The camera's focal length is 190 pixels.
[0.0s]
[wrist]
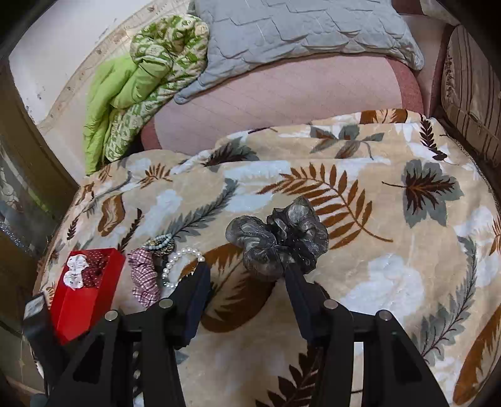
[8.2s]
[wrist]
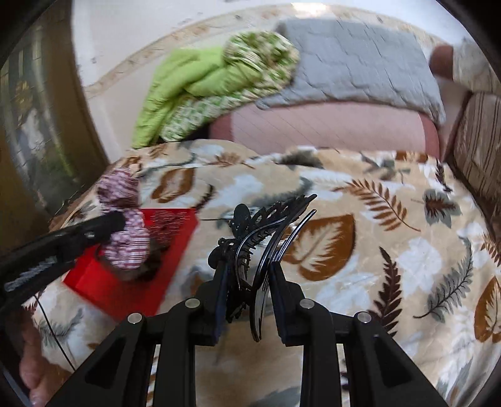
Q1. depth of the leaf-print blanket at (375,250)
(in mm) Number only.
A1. 252

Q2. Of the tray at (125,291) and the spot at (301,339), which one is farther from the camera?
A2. tray at (125,291)

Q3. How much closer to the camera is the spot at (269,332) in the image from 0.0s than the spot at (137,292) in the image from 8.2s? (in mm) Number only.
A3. 80

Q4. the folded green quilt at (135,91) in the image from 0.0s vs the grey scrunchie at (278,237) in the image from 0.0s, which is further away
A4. folded green quilt

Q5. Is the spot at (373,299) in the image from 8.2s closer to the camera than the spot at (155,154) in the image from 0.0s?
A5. yep

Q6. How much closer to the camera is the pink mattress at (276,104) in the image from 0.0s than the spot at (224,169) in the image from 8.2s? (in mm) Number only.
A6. 89

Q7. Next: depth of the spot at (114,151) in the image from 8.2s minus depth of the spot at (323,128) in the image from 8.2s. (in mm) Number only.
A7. 537

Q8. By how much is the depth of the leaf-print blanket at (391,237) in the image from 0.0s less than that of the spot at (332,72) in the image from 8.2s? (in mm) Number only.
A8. 208

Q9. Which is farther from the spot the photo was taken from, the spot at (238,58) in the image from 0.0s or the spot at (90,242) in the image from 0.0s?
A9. spot at (90,242) in the image from 0.0s

